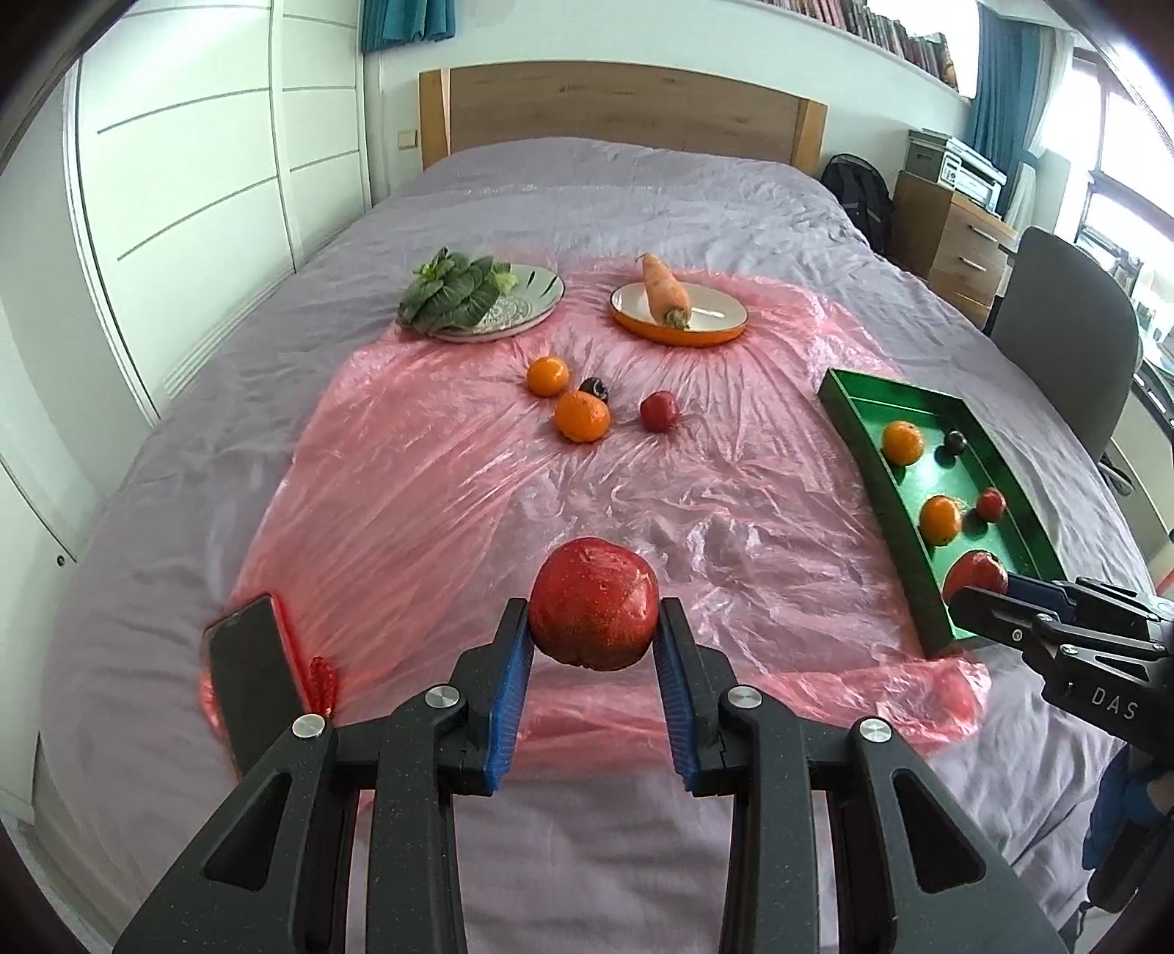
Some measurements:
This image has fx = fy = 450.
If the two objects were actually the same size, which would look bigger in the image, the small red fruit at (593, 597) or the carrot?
the small red fruit

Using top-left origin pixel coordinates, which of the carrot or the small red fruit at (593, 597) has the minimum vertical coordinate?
the carrot

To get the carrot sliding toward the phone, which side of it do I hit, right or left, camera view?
right

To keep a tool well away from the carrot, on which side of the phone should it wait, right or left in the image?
left

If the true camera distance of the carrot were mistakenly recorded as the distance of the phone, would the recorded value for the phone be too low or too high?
too high

